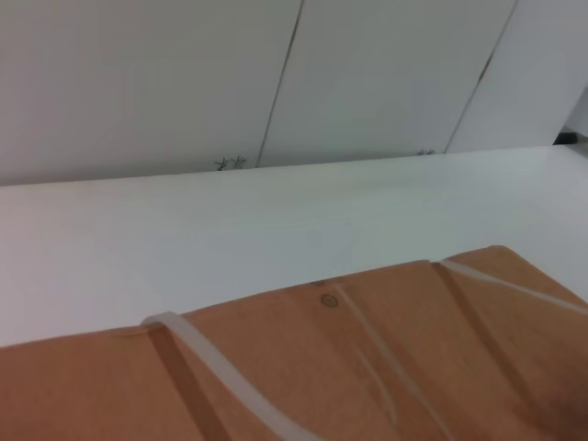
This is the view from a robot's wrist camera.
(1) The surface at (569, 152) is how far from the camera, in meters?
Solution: Roughly 1.107 m.
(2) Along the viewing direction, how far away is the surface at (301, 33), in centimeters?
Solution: Roughly 64.4 cm from the viewpoint.
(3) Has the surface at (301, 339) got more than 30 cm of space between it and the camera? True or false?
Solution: True
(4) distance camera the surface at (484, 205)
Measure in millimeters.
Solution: It's about 790 mm away.
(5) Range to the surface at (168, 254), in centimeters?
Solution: It's 52.7 cm away.
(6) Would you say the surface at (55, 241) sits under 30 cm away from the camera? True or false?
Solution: False
